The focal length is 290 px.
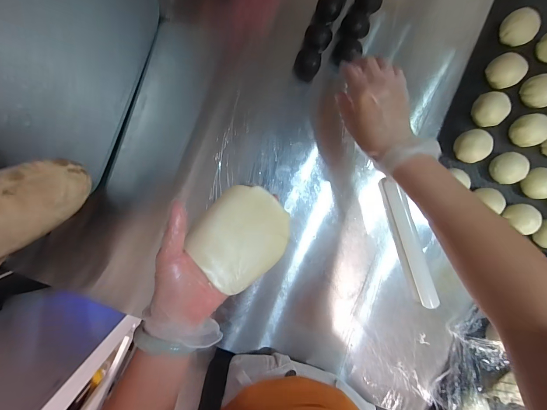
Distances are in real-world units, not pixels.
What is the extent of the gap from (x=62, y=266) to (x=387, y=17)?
0.716m

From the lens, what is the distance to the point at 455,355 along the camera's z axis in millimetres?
496

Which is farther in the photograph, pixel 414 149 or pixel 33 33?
pixel 414 149

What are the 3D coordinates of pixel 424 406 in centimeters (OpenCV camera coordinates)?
(26.7, 35.7, 51.2)

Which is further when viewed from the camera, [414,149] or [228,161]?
[228,161]

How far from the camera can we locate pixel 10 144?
0.233 meters

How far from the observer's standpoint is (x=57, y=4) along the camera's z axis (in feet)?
0.754

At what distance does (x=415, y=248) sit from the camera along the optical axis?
46.9 cm

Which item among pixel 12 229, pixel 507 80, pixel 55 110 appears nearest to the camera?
pixel 12 229

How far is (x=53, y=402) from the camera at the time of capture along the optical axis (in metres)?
0.419

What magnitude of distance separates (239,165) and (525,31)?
1.643ft

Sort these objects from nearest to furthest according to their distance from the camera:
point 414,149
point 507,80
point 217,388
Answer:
point 414,149 → point 217,388 → point 507,80

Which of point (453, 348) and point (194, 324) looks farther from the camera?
point (453, 348)

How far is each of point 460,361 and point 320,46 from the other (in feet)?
1.844

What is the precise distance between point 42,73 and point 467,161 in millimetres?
550

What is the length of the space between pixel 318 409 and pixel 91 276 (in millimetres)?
505

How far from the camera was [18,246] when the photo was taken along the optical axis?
229 mm

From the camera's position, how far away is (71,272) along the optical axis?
1.841 ft

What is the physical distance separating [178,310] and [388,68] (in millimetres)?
352

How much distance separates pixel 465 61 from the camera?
1.586 ft

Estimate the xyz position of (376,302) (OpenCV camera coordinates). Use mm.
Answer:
(175, 166, 490)

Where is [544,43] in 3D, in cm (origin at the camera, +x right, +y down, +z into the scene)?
(44.9, -26.8, 47.8)

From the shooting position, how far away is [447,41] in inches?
19.94
